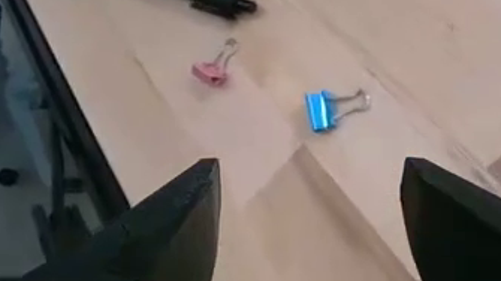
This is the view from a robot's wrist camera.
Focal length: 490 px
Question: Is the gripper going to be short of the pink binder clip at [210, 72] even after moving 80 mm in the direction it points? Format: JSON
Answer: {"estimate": true}

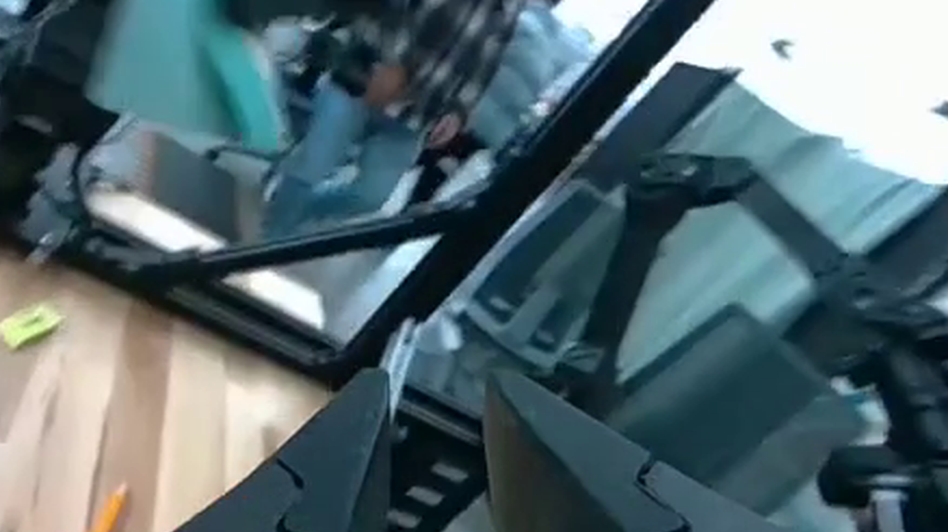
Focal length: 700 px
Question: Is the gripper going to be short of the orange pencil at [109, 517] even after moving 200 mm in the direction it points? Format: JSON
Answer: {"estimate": true}

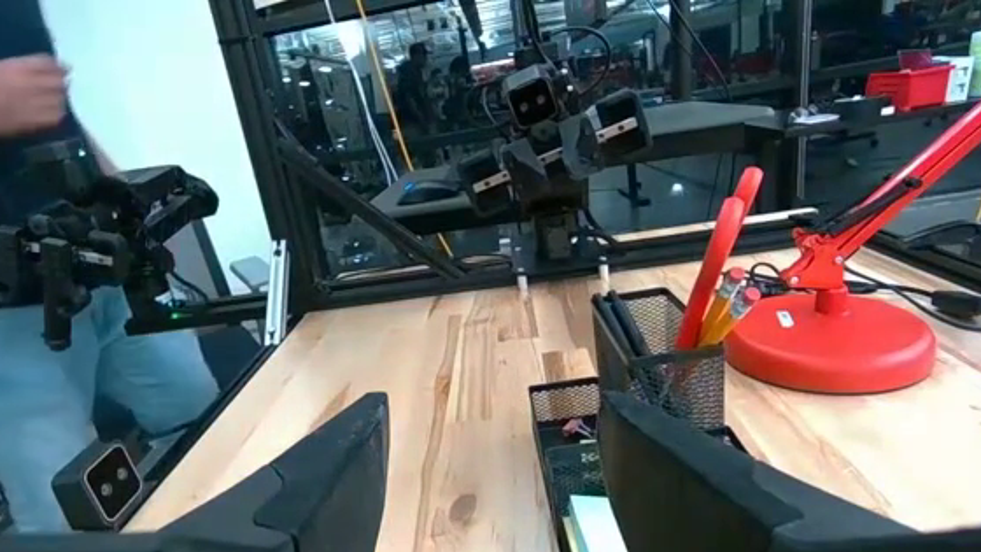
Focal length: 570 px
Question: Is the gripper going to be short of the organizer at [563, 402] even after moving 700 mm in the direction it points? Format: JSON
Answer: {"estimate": false}

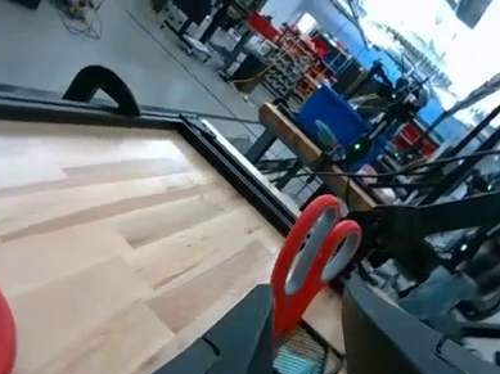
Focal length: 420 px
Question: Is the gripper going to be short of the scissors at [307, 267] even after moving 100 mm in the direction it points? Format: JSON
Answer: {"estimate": true}

